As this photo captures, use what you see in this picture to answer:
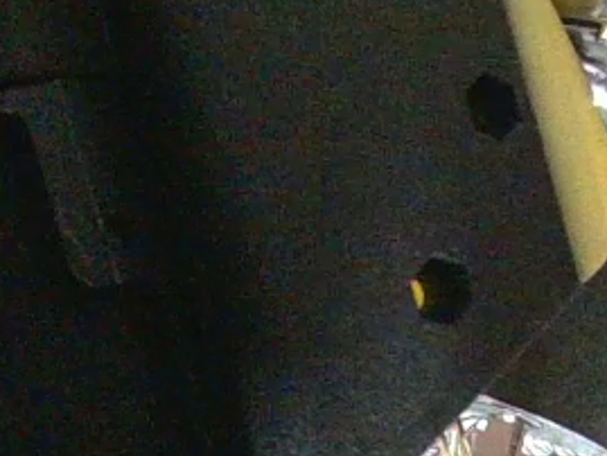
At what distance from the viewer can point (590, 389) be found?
10.5cm

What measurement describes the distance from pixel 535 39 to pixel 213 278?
3.9cm

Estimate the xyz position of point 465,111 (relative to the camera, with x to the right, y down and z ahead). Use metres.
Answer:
(0.014, -0.010, 0.076)

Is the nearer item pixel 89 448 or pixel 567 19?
pixel 89 448

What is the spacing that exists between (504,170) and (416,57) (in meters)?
0.013

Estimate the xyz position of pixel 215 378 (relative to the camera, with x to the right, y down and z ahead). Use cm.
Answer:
(-0.6, 1.1, 6.6)

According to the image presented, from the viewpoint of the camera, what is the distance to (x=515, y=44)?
0.080 metres

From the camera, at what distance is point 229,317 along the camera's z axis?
6.5 centimetres

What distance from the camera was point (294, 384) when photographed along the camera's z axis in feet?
0.215

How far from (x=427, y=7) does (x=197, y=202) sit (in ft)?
0.087

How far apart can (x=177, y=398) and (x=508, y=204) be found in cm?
3.3

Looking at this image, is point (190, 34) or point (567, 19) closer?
point (190, 34)

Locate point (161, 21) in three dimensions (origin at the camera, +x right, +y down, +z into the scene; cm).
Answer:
(-1.0, -1.4, 6.4)

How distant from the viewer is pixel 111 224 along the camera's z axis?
6.5 cm

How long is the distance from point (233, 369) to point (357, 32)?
1.11 inches

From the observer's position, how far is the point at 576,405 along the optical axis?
10.4 centimetres

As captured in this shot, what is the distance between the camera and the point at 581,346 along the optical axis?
104 millimetres

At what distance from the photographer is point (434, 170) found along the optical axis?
7.4 centimetres

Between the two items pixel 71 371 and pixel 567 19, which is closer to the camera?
pixel 71 371

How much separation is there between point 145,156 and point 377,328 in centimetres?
2.2

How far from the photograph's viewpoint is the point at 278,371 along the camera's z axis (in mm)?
65
